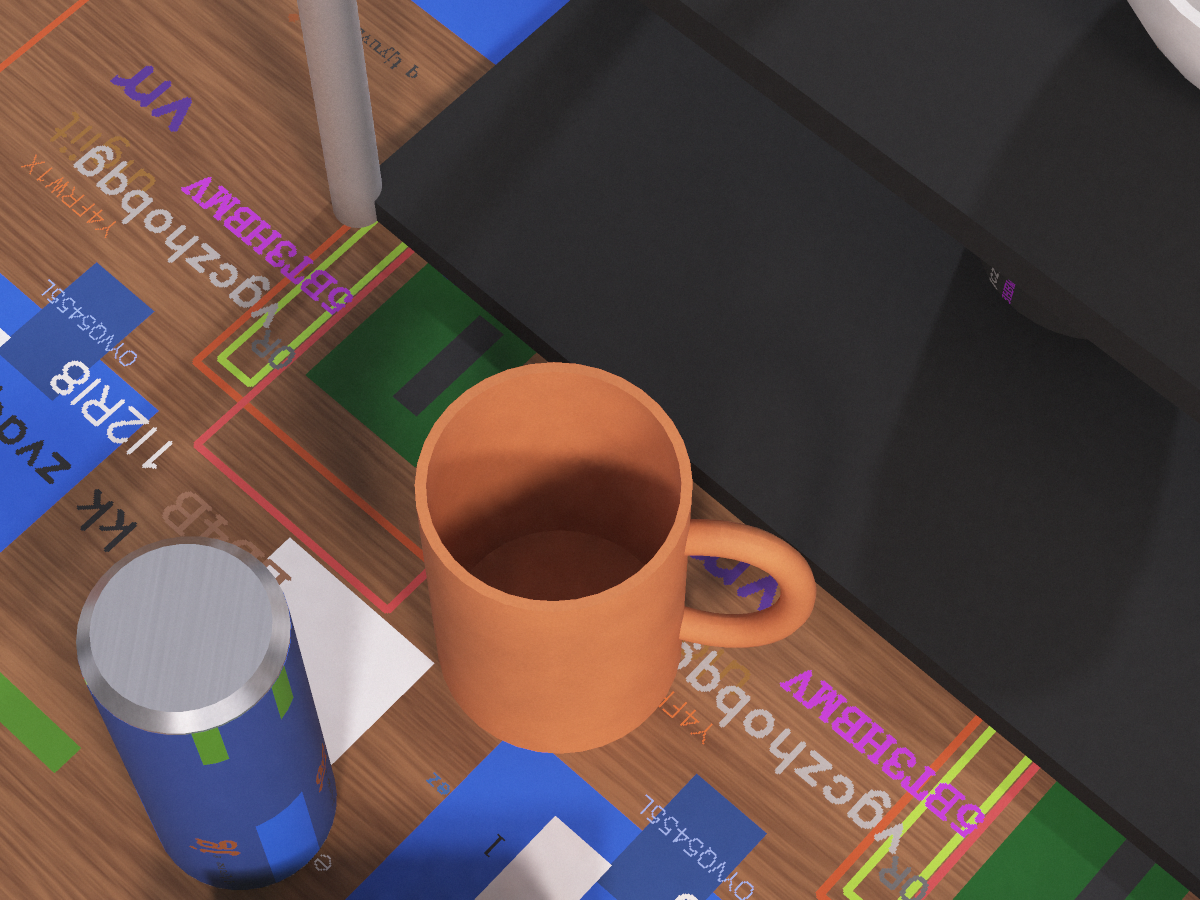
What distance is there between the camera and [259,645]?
25.31 inches

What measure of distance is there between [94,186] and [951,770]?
337 mm

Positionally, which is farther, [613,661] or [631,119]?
[631,119]

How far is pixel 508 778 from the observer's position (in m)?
0.769

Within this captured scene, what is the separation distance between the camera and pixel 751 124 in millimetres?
858

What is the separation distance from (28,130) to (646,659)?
29.6cm

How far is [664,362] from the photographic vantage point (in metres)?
0.818

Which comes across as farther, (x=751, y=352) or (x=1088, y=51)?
(x=751, y=352)

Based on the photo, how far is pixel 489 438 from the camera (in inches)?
28.87

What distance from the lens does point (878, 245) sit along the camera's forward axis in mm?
837

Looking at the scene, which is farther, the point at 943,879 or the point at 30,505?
the point at 30,505

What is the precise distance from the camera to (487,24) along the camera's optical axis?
89.1 centimetres

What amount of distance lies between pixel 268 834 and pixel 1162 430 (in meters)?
0.301

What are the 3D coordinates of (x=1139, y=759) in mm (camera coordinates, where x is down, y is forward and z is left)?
(90, 758, -156)

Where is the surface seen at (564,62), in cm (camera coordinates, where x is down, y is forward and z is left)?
(-12.9, 87.0, 1.2)

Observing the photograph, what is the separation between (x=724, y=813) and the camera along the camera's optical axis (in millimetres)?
764

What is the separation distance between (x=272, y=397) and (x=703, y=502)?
0.460 feet
